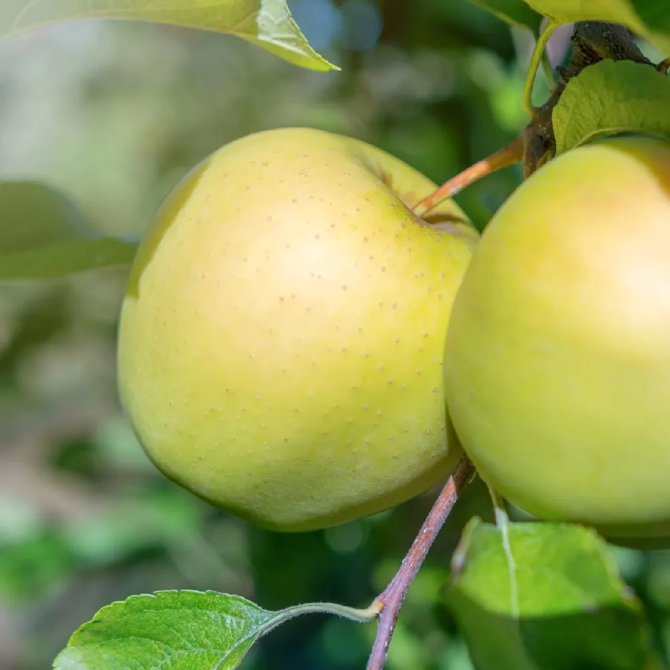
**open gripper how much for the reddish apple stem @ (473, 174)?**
0.3 cm.

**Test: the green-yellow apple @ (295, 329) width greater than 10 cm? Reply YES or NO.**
NO.

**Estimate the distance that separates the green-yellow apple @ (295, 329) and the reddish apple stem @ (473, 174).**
4.8 cm.

